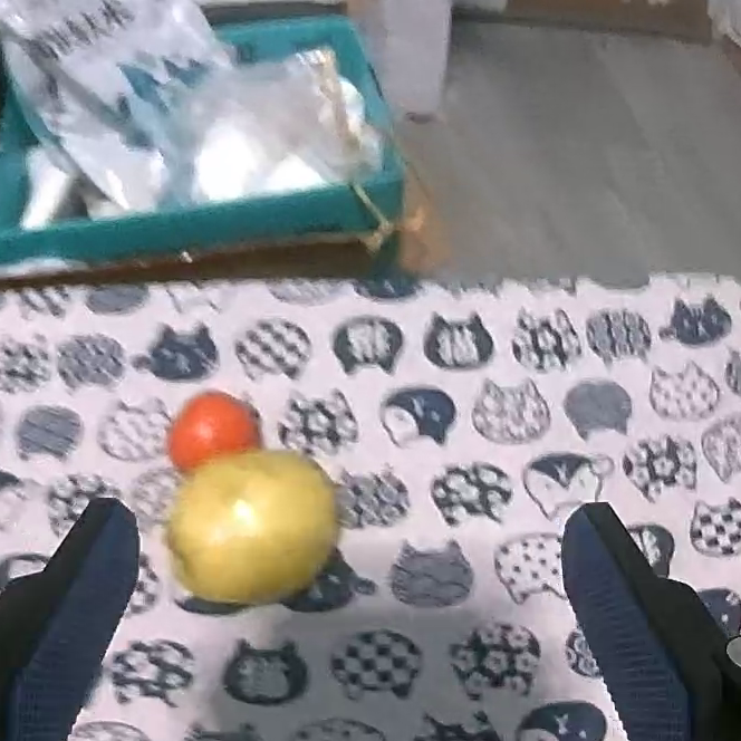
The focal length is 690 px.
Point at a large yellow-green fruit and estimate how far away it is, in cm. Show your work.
Pixel: (253, 522)
Opposite edges: (167, 531), (337, 523)
Span in pixels = √((337 - 167)² + (531 - 523)²) = 170 px
Physical span ≈ 7.3 cm
Depth = focal length × physical span / span in pixels = 690 × 7.3 / 170 = 29.6 cm
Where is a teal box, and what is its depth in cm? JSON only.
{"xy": [321, 210], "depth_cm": 51.6}
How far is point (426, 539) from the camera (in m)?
0.330
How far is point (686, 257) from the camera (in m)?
0.994
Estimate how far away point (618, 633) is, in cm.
8.7
